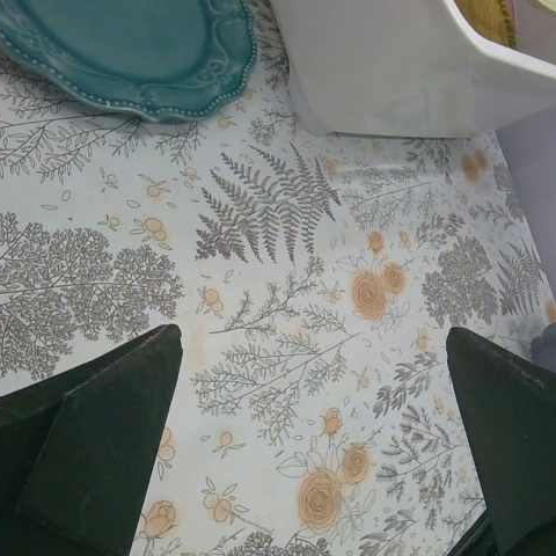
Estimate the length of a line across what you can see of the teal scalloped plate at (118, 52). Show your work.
True size ≈ 16.4 cm
Edges: (14, 60), (254, 60)
Size in pixels = 254 - 14 = 240 px
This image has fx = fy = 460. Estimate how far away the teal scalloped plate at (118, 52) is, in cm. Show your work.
Distance from the camera = focal length · true size / size in pixels = 460 · 16.4 / 240 = 31.4 cm
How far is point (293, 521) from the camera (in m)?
0.306
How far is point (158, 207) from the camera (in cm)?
29.9
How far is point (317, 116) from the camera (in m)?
0.384
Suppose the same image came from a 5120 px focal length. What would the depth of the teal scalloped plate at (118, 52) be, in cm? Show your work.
Distance from the camera = focal length · true size / size in pixels = 5120 · 16.4 / 240 = 349.9 cm
